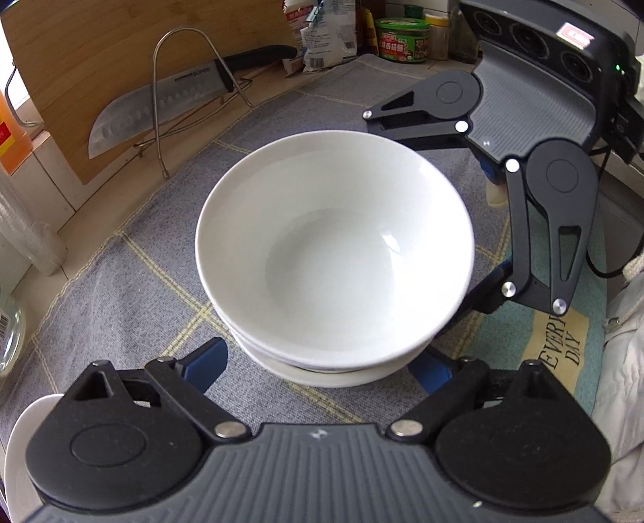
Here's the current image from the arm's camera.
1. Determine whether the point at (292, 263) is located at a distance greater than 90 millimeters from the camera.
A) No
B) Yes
B) Yes
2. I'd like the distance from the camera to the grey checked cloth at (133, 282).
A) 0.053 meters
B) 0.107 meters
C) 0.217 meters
C) 0.217 meters
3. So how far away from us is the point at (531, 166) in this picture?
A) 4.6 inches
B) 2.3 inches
A) 4.6 inches
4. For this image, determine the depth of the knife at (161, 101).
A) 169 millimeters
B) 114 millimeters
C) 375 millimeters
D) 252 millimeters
D) 252 millimeters
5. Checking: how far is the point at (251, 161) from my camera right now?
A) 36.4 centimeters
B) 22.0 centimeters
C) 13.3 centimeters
C) 13.3 centimeters
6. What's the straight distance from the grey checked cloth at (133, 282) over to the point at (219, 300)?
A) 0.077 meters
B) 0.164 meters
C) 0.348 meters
B) 0.164 meters
